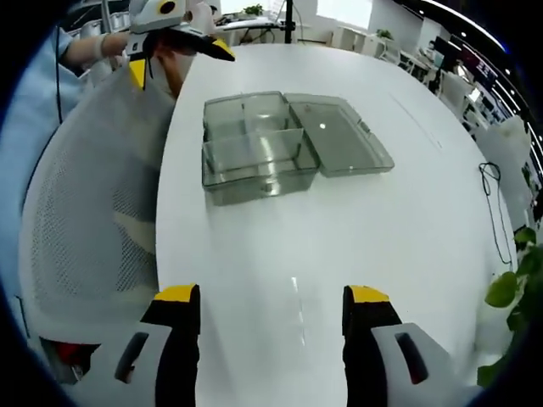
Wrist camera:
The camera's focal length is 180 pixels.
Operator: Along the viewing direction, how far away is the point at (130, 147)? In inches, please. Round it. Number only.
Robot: 8
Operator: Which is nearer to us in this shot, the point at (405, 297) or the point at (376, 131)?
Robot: point at (405, 297)
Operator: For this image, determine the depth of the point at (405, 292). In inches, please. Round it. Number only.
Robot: 6
